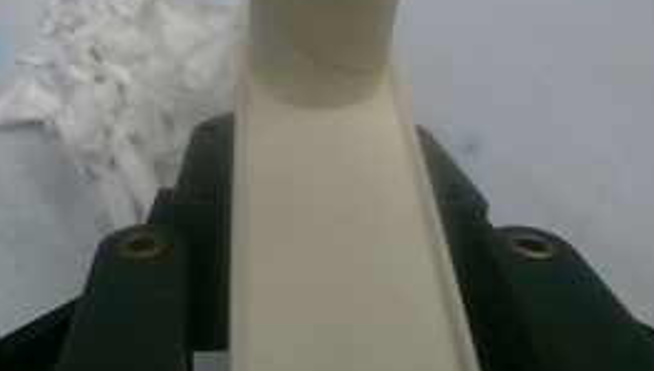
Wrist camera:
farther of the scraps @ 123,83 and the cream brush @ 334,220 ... scraps
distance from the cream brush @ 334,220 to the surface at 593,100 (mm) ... 195
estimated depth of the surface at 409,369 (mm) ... 69
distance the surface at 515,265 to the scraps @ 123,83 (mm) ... 159
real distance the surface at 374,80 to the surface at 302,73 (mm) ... 14
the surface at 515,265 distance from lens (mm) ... 73
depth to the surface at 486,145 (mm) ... 211
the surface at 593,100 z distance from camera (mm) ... 237
